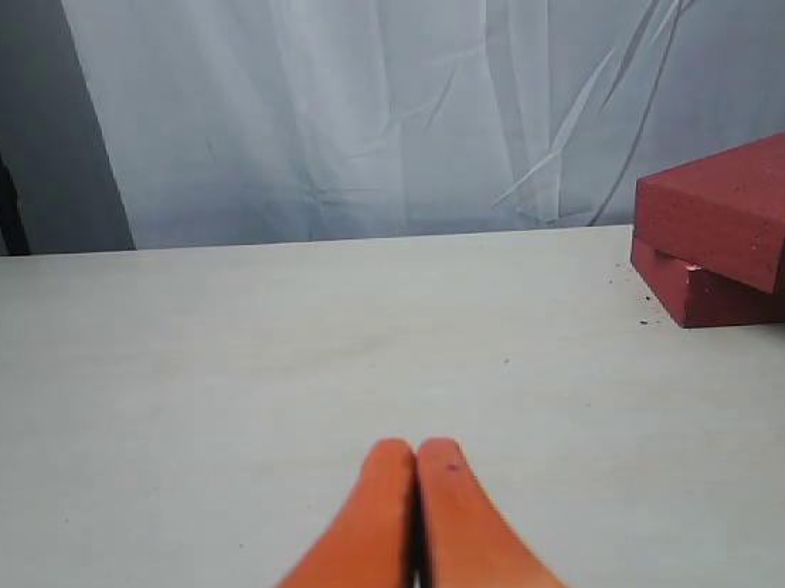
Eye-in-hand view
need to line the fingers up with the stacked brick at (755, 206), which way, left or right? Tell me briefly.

Right, as far as I can tell.

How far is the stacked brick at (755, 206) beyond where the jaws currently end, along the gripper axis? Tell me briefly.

The stacked brick at (755, 206): 35.9 centimeters.

